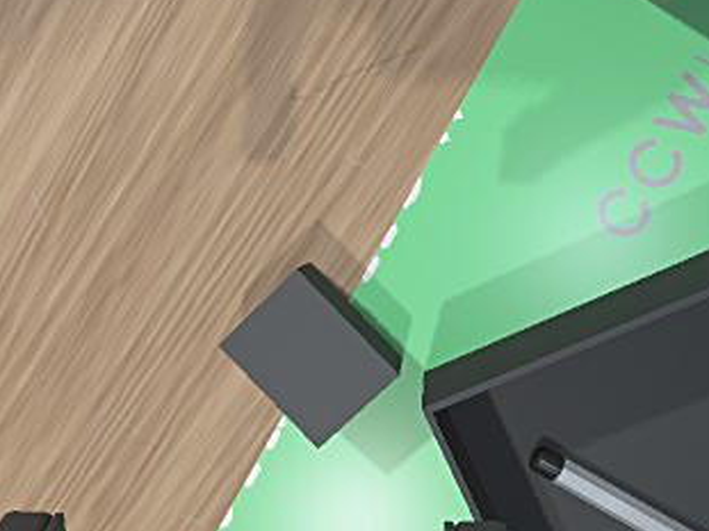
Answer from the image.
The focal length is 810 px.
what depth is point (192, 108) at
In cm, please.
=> 27.4 centimetres
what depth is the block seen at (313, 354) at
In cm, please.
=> 24.7 centimetres
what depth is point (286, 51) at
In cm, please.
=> 27.0 centimetres
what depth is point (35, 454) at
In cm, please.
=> 28.9 centimetres
